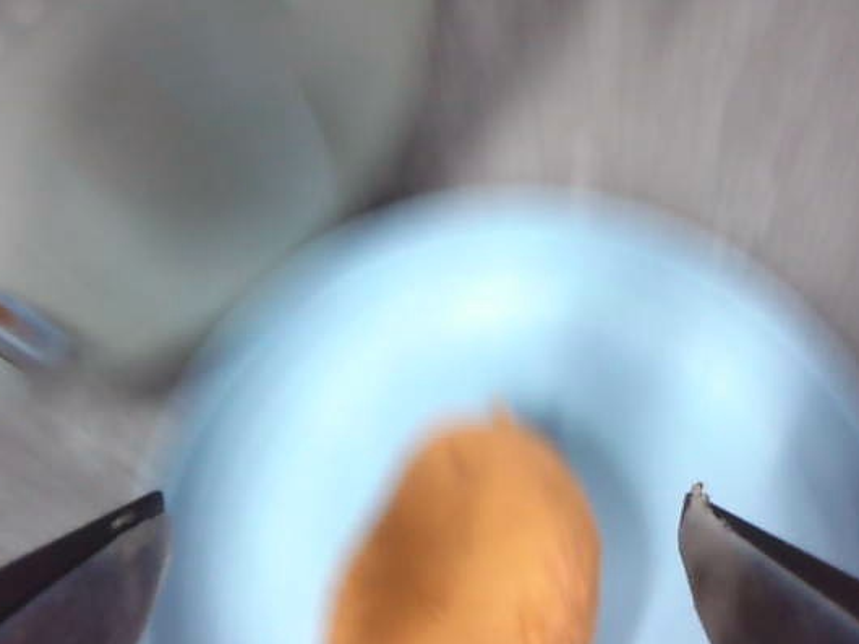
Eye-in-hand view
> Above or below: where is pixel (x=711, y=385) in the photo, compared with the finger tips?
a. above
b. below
a. above
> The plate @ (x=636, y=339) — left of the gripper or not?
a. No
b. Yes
a. No
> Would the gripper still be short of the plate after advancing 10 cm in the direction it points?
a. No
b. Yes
a. No
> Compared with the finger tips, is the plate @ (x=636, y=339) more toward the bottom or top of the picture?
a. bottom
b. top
b. top
